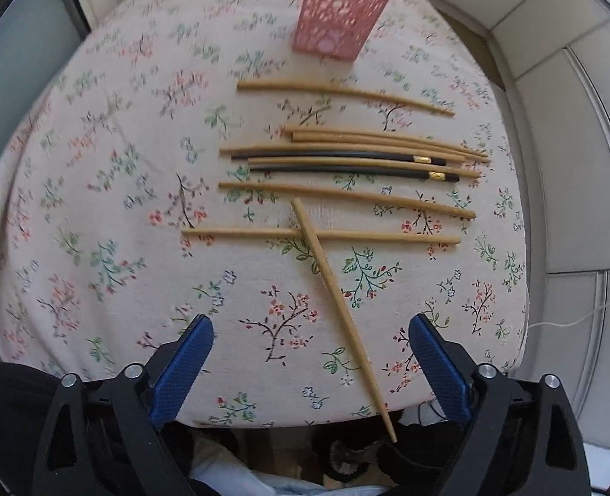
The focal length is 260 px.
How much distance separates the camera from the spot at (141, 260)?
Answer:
160 mm
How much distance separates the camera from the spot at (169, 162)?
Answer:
171 mm
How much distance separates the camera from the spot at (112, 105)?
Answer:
161 mm
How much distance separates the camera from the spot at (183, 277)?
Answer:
166 mm
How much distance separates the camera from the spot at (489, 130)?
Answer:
249 mm
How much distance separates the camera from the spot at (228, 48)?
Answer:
189 mm
